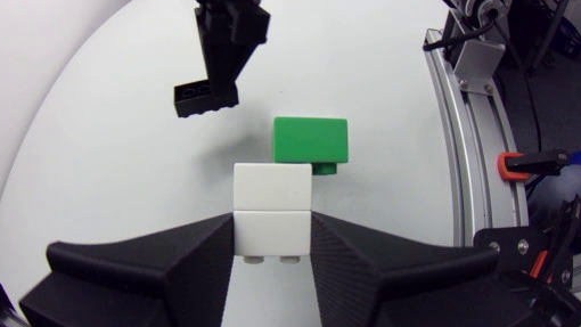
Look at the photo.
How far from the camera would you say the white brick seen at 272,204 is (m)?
It's 0.106 m away.
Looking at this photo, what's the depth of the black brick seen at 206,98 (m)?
About 0.227 m from the camera.
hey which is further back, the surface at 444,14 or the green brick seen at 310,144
The surface at 444,14, I'd say.
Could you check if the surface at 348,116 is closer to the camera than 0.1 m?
no
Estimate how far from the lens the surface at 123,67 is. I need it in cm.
It's 40.6 cm away.
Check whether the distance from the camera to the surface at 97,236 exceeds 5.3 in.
yes
